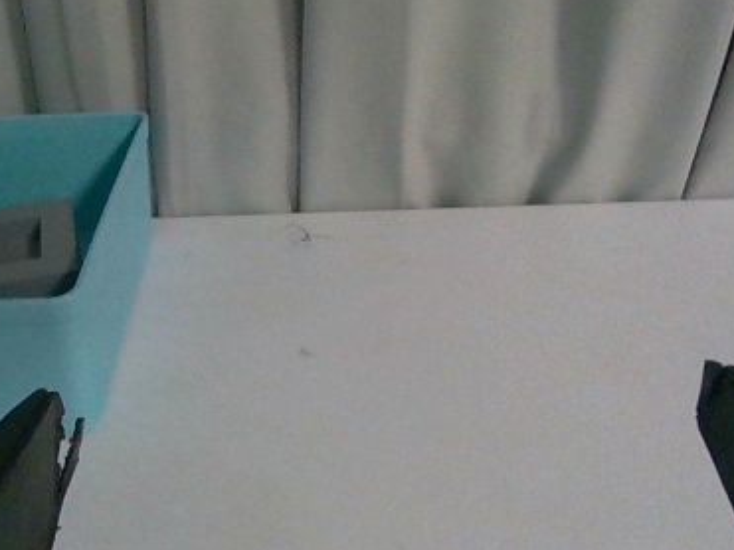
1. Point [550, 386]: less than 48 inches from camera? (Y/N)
Y
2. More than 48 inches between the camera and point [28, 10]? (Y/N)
N
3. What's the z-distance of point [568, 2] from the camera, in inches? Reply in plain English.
That's 22.9 inches.
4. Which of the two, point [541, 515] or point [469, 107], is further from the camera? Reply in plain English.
Point [469, 107], it's more distant.
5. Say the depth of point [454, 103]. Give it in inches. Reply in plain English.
That's 24.4 inches.
